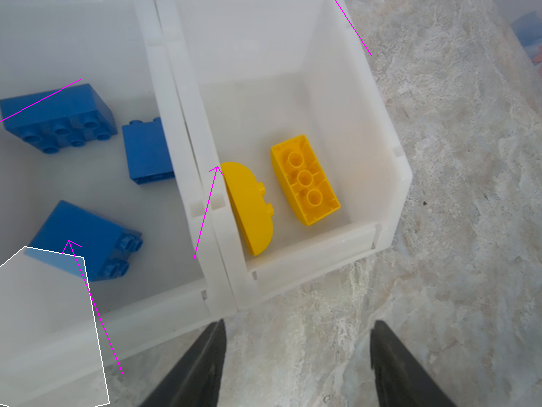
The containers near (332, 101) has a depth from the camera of 20.0 centimetres.
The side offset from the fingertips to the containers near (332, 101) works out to 3.0 centimetres right.
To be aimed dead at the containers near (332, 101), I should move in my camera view up.
